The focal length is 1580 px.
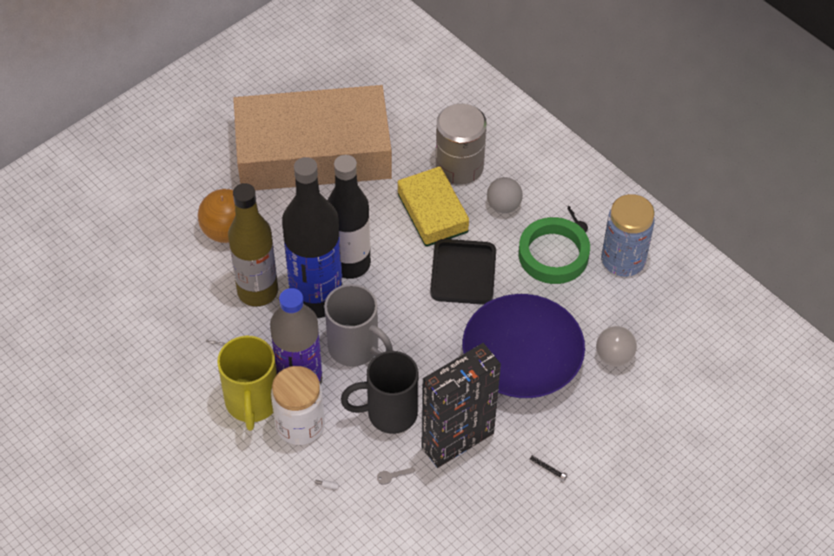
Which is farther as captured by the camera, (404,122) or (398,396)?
(404,122)

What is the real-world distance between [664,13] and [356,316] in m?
1.587

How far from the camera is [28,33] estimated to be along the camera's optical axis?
226.0 centimetres

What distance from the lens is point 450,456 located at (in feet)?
6.958

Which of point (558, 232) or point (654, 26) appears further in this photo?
point (654, 26)

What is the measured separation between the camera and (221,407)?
7.141 ft

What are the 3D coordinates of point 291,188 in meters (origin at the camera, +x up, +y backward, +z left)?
(0.134, -2.390, 0.190)

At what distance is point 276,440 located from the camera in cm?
214.8

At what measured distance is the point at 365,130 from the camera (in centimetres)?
236.6

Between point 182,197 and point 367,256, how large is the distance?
31.2 cm

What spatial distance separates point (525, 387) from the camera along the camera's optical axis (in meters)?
2.189

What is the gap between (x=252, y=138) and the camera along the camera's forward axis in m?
2.356

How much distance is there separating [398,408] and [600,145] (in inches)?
53.78

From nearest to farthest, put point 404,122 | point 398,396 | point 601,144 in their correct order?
point 398,396
point 404,122
point 601,144

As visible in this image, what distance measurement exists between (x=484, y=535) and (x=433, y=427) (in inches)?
6.24

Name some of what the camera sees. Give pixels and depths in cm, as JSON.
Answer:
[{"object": "sponge", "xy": [433, 206], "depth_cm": 233.0}, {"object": "bottle", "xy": [252, 250], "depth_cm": 215.6}]

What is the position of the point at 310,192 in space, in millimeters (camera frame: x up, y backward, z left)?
(111, -2054, 138)

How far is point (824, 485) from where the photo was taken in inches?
83.23
